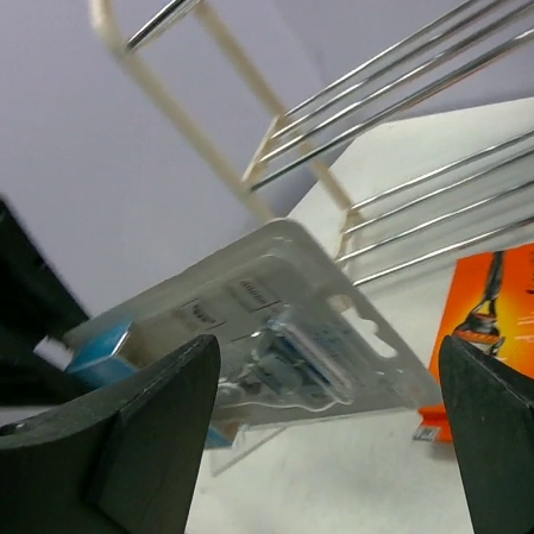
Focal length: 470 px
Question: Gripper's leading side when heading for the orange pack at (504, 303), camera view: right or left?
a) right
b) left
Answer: a

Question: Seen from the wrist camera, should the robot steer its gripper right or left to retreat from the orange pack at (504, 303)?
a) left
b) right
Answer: a

